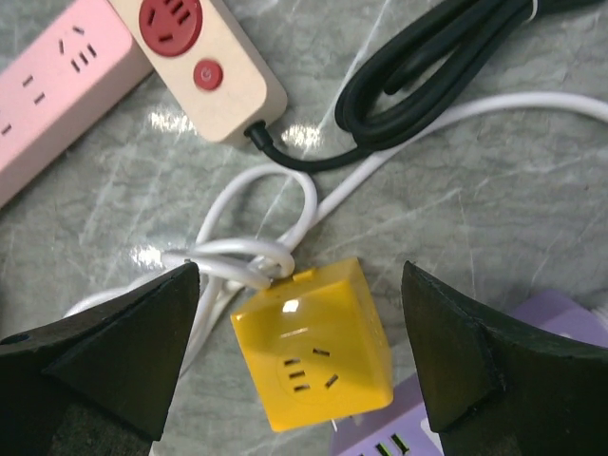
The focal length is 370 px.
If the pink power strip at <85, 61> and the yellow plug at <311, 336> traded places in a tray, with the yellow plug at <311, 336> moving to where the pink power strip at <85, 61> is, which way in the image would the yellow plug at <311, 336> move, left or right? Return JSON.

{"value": "left"}

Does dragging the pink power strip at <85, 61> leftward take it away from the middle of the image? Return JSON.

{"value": "yes"}

